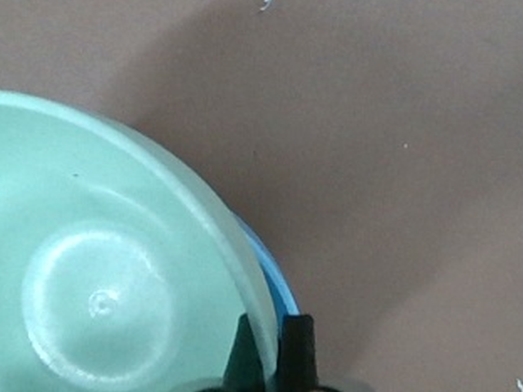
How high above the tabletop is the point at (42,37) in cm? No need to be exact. Relative to the tabletop, the height of the point at (42,37) is 0 centimeters.
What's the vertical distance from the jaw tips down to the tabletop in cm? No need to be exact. To bring its tips level with the tabletop, the hand must descend 10 centimeters.
